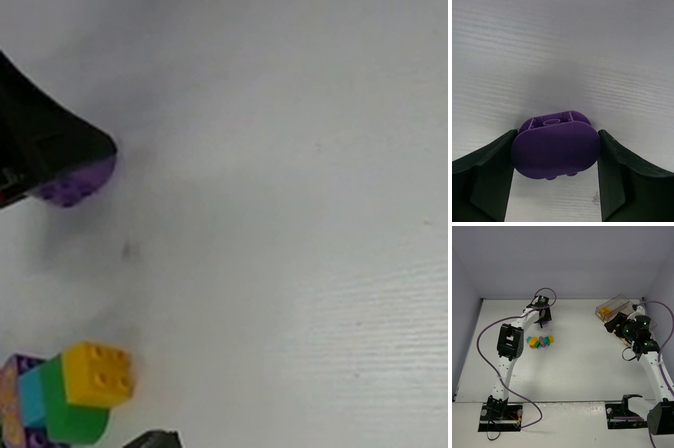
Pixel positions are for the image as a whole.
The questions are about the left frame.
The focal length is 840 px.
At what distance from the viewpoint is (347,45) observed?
18.36 inches

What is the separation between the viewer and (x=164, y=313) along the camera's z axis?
0.494 metres

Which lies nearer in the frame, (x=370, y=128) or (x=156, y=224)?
(x=370, y=128)

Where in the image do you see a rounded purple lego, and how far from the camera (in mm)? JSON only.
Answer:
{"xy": [73, 183], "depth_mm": 552}

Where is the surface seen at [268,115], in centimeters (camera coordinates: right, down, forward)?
(2.7, -6.1, 48.8)

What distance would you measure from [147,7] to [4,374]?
25.5 centimetres

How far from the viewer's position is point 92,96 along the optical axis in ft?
1.957

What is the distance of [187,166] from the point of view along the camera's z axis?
20.36 inches

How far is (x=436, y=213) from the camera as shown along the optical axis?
39.8cm

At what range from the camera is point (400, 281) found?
400 millimetres

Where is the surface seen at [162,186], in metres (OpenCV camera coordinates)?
(-0.036, -0.022, 0.527)

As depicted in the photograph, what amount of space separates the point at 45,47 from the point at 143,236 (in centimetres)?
19.7

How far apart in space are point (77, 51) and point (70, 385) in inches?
9.94

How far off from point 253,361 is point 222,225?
0.278 ft

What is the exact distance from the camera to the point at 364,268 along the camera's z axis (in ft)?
1.362

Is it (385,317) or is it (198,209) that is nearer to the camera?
(385,317)

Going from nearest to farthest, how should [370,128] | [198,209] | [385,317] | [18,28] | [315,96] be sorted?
[385,317] → [370,128] → [315,96] → [198,209] → [18,28]

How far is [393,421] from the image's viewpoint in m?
0.379
